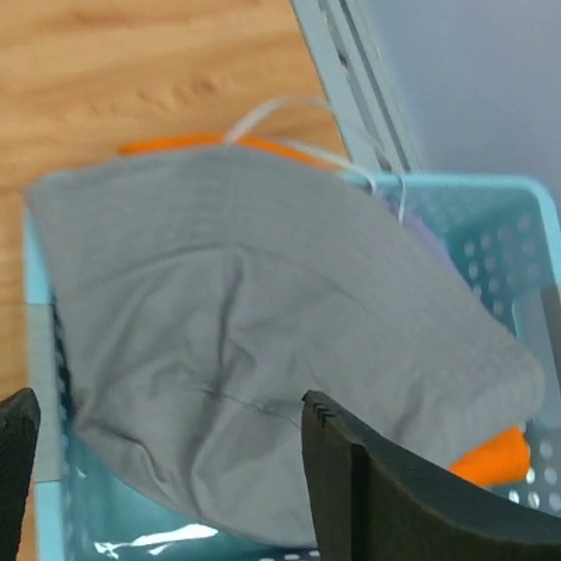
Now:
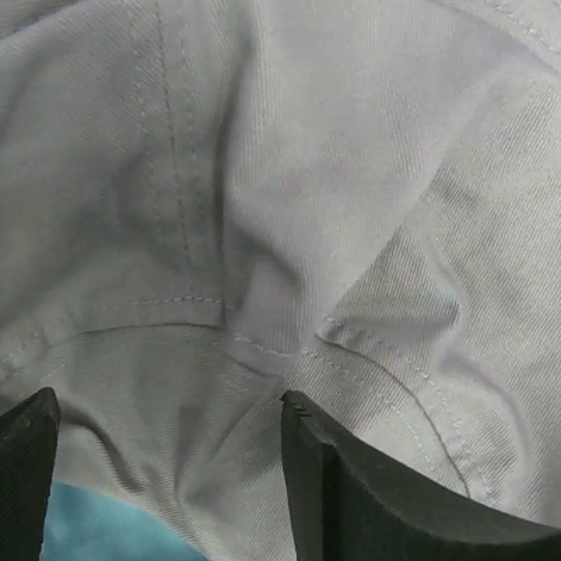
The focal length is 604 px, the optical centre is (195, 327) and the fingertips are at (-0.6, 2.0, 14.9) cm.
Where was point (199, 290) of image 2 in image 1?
[206, 374]
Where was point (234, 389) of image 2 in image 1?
[220, 424]
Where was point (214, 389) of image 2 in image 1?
[209, 425]
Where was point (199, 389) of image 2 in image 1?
[201, 426]
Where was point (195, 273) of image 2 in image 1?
[205, 367]
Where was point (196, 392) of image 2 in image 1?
[200, 428]
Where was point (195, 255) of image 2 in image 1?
[207, 358]
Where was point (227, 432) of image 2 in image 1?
[215, 449]
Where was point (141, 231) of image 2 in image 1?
[186, 343]
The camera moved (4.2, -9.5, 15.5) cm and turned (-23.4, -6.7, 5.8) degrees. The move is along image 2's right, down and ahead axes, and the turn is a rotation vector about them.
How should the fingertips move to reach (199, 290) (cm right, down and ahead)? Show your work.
Match in image 1: (206, 374)
Lens distortion: small
Corrected for the turn = (206, 374) rotated by (23.4, 6.7, -5.8) degrees = (272, 114)
Shift in y = 114 - 290 = -176 px
Pixels from centre = 114 - 327 = -213 px
Depth = (focal length · move down - pixels from centre · move ahead) / shift = (604 · (-9.5) - (-213) · 15.5) / (-176) = (-5738 - (-3301.5)) / (-176) = -2436.5 / (-176) = 13.8 cm
Right of the camera = (x - centre x) · depth / focal length = (199 - 195) · 13.8 / 604 = 0.1 cm
Down from the camera = (y - centre y) · depth / focal length = (290 - 327) · 13.8 / 604 = -0.8 cm
Offset = (right, down, depth) - fingertips = (0.1, -0.8, 13.8) - (-0.6, 2.0, 14.9) = (0.7, -2.8, -1.1) cm
Between the fingers? no
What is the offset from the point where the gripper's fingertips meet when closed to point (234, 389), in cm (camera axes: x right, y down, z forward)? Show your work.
Match in image 1: (220, 424)
Lens distortion: small
Corrected for the turn = (220, 424) rotated by (23.4, 6.7, -5.8) degrees = (291, 166)
Shift in y = 166 - 389 = -223 px
Pixels from centre = 166 - 327 = -161 px
Depth = (focal length · move down - pixels from centre · move ahead) / shift = (604 · (-9.5) - (-161) · 15.5) / (-223) = (-5738 - (-2495.5)) / (-223) = -3242.5 / (-223) = 14.5 cm
Right of the camera = (x - centre x) · depth / focal length = (234 - 195) · 14.5 / 604 = 0.9 cm
Down from the camera = (y - centre y) · depth / focal length = (389 - 327) · 14.5 / 604 = 1.5 cm
Offset = (right, down, depth) - fingertips = (0.9, 1.5, 14.5) - (-0.6, 2.0, 14.9) = (1.5, -0.5, -0.4) cm
Between the fingers? yes
